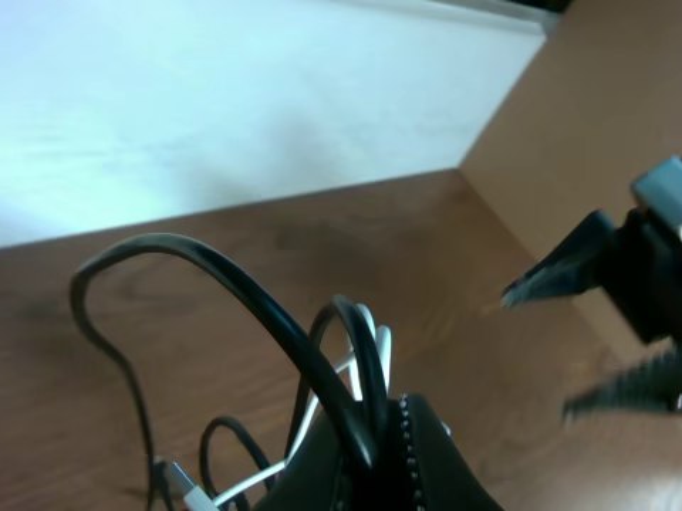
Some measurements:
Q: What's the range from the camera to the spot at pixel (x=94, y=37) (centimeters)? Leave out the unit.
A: 45.4
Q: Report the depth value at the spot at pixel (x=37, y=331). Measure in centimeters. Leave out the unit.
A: 54.9
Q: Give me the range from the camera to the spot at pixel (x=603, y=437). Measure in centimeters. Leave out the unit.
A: 76.0
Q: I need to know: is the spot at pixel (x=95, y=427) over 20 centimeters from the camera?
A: Yes
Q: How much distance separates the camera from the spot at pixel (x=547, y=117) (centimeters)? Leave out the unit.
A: 91.5
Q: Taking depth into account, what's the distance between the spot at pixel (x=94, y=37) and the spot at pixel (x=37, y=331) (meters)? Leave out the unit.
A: 0.328
